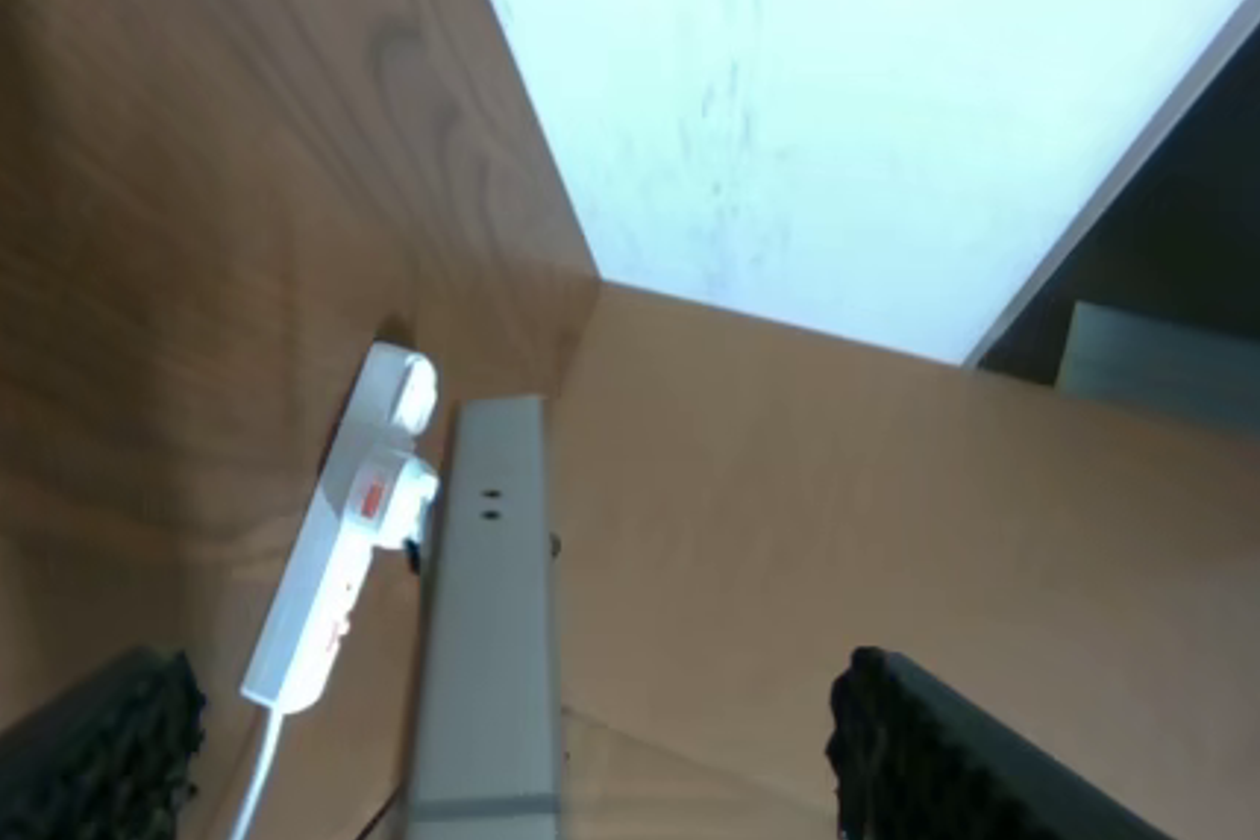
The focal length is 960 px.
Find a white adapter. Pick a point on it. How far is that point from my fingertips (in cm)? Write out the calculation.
Where the fingertips would meet: pixel (512, 702), depth: about 9.5 cm
White adapter: pixel (374, 494), depth: about 50.5 cm
Ahead = object depth - fingertip depth = 50.5 - 9.5 = 41.0 cm
Right of the fingertips: about -7.7 cm
Down from the fingertips: about 3.5 cm
Total distance = sqrt(ahead^2 + right^2 + down^2) = sqrt(41.0^2 + (-7.7)^2 + 3.5^2) = 41.9 cm
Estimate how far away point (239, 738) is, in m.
0.52
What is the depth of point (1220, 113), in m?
0.53
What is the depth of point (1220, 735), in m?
0.74
